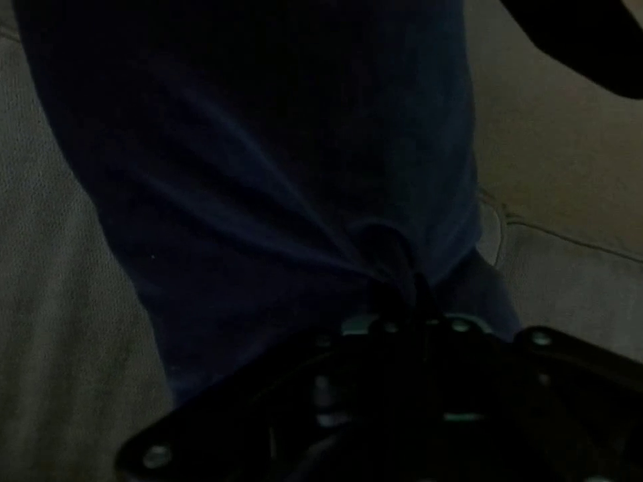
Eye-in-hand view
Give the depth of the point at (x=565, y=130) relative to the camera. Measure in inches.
Depth: 21.5 in.

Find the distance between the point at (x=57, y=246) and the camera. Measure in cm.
Roughly 39.2 cm.

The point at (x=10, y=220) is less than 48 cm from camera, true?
Yes.

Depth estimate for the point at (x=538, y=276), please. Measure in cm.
52.6 cm.

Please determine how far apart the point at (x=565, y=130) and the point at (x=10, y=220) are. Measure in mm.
That's roughly 548 mm.

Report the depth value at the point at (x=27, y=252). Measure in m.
I'd say 0.387 m.

